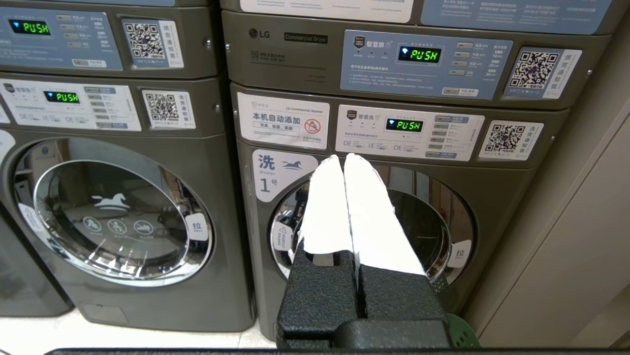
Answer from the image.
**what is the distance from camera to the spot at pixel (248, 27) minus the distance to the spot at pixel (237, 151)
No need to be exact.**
around -24 cm

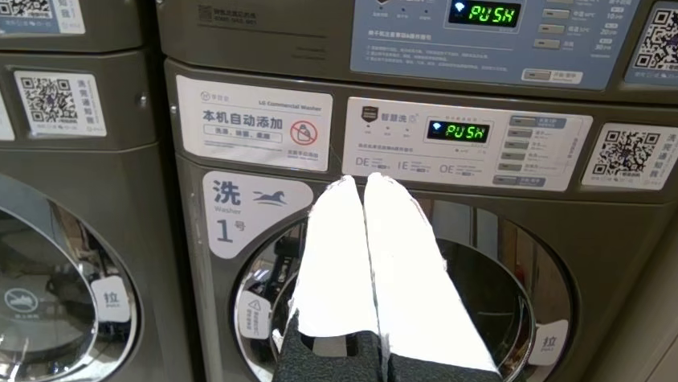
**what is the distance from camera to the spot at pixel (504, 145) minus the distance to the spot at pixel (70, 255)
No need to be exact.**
around -17 cm

